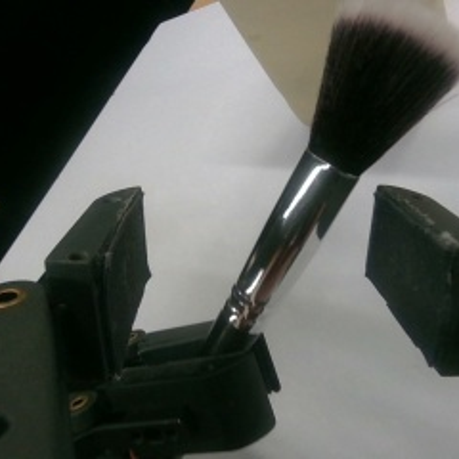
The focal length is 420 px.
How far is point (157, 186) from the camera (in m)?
0.347
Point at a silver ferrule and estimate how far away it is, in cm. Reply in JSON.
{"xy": [318, 188], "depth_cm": 9.7}
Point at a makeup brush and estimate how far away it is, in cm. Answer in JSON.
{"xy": [400, 54], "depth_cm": 7.9}
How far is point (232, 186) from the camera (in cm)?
29.3
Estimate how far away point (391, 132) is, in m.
0.088
